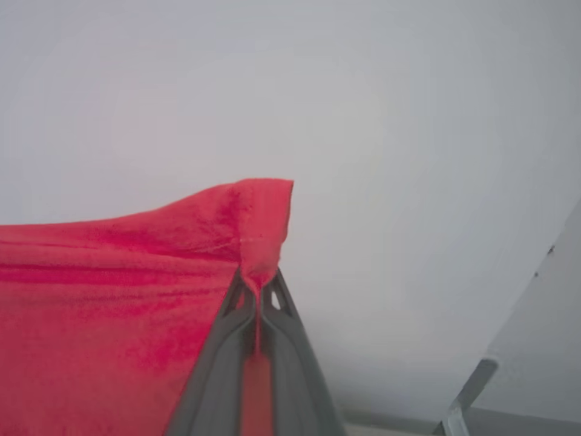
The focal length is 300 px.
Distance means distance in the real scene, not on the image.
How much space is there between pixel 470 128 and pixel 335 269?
19.8 centimetres

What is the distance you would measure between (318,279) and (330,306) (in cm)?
5.6

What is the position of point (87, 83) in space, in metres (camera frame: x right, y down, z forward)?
(-0.222, -0.148, 0.298)

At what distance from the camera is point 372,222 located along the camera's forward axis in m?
0.299

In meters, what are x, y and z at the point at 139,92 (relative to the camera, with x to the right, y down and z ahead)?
(-0.163, -0.136, 0.303)

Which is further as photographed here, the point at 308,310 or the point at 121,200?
the point at 308,310

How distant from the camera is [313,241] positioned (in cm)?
30.5

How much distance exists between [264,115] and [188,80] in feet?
0.292

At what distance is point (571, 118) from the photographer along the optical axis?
32.4 centimetres

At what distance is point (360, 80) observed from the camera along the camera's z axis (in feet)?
1.023

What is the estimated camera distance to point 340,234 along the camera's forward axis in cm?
30.2

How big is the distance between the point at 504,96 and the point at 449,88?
0.053 metres

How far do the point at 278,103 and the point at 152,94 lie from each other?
0.446ft

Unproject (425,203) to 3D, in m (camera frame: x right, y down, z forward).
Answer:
(0.127, -0.014, 0.301)

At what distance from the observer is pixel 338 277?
34.4 cm

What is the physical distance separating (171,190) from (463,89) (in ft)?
1.016

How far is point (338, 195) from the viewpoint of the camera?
0.920 ft

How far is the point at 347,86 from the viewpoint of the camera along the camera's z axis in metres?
0.311

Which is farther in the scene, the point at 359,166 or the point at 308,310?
the point at 308,310

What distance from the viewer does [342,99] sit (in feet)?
1.021
